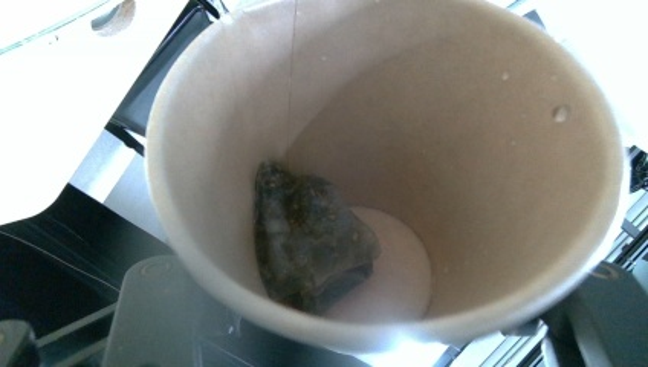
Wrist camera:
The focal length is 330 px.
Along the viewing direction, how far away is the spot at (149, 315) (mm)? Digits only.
57
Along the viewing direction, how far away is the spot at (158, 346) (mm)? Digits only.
52
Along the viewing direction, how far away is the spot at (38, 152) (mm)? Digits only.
321
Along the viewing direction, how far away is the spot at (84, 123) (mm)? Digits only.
352
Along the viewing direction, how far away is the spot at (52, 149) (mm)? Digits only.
335
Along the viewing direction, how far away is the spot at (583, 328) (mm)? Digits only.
57
